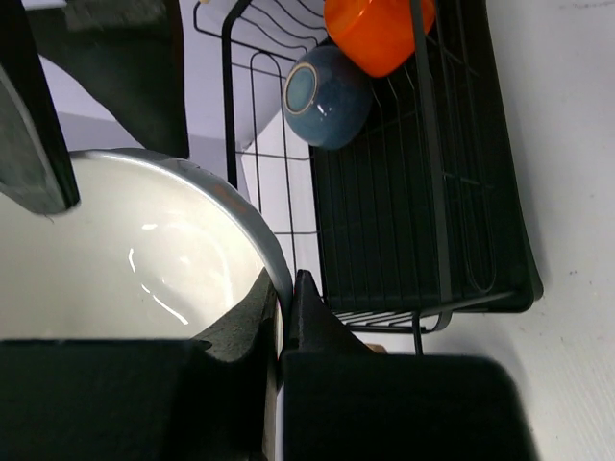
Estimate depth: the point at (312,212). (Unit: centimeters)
It's roughly 64.0 centimeters from the lens.

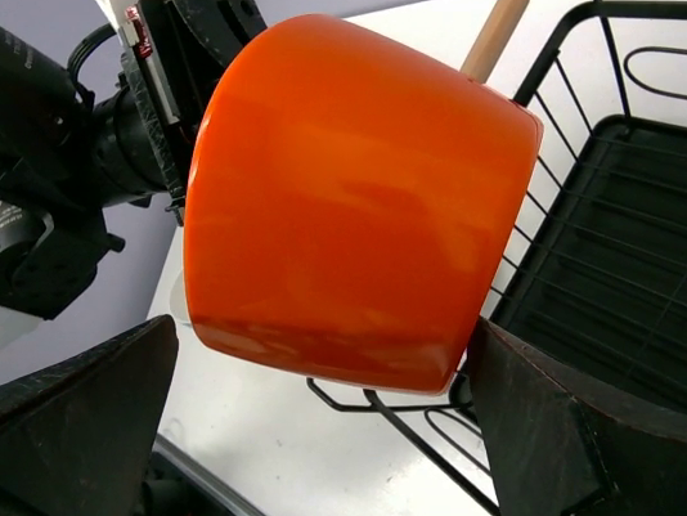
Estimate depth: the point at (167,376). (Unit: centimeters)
It's roughly 14.1 centimeters from the lens.

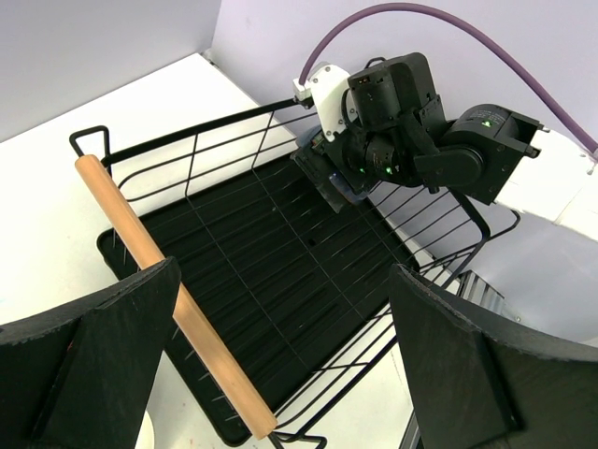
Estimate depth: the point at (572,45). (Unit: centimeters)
It's roughly 44.9 centimeters from the lens.

